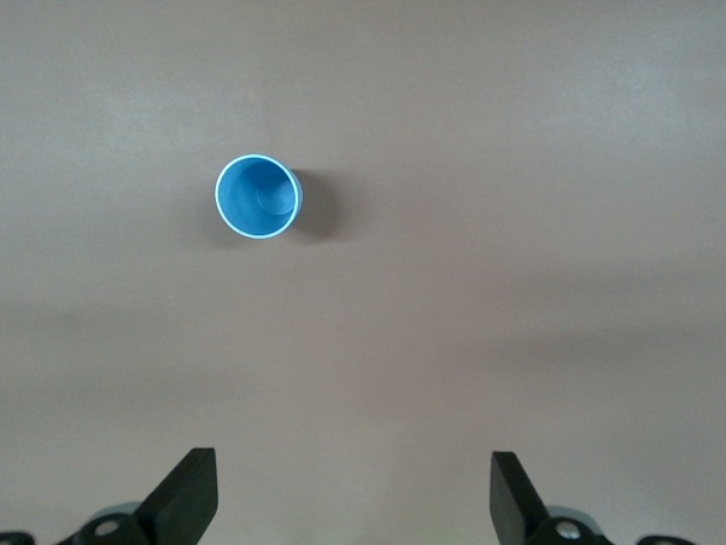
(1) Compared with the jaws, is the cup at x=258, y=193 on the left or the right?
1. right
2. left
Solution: 2
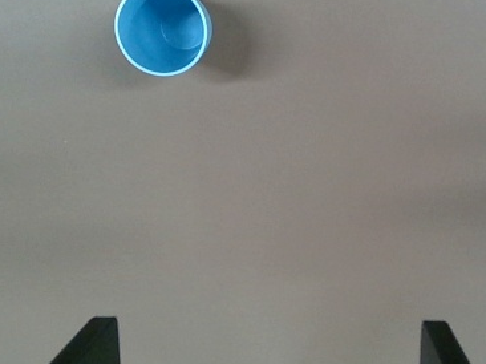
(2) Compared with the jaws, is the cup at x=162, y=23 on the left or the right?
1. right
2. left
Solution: 2
